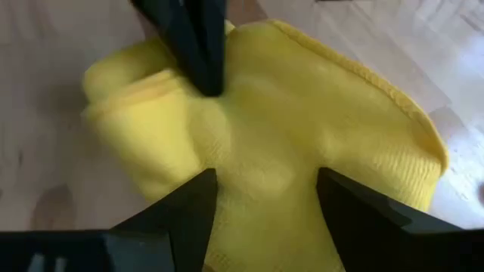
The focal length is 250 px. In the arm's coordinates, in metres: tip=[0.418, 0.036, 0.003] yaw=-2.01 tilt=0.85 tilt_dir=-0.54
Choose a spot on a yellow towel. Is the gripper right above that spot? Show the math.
Yellow towel: pixel (287, 143)
Where the gripper would land: (268, 178)
Offset right in the picture ≈ 0.009 m
Offset up in the picture ≈ 0.015 m
Picture right, in the arm's axes = (cos(yaw), sin(yaw)) = (cos(-2.01), sin(-2.01)) = (-0.425, -0.905)
Picture up, in the arm's axes = (-sin(yaw), cos(yaw)) = (0.905, -0.425)
Move = offset right × picture right + offset up × picture up = 0.009 × (-0.425, -0.905) + 0.015 × (0.905, -0.425) = (0.010, -0.015) m
Goal = tip + move = (0.418, 0.036) + (0.010, -0.015) = (0.428, 0.021) m
Distance to move = √(0.010² + (-0.015)²) = 0.018 m
Lined up (within 0.02 m)? 0.018 < 0.02, so yes
